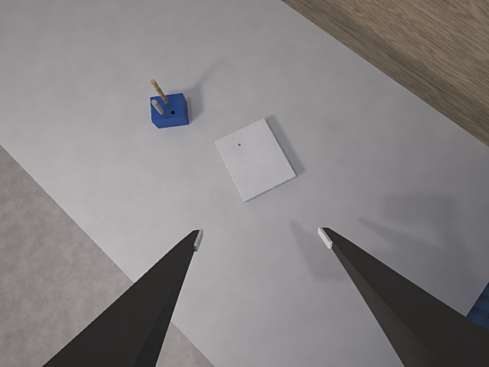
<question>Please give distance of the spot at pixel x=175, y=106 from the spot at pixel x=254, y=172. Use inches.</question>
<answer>7 in.</answer>
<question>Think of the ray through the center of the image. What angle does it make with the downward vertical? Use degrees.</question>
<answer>10°.</answer>
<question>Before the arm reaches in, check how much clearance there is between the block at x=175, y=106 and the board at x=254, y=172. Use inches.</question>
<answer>3 in.</answer>
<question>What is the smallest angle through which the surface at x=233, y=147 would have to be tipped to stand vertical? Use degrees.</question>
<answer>90°.</answer>
